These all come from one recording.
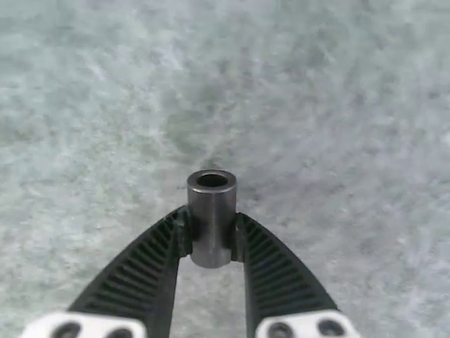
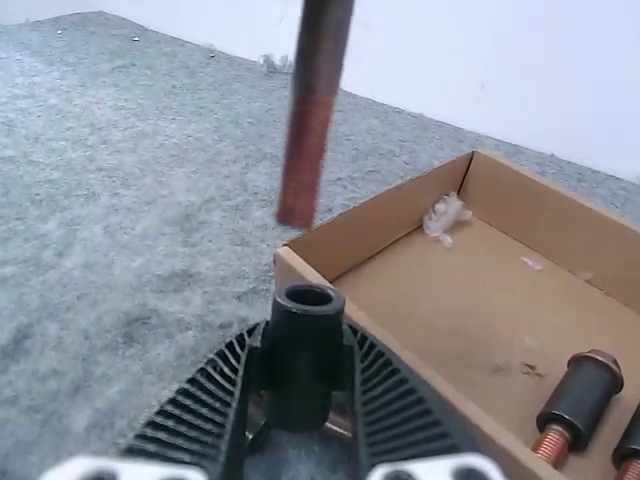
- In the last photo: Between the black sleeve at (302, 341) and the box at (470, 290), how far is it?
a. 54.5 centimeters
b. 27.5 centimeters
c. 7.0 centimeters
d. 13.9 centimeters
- d. 13.9 centimeters
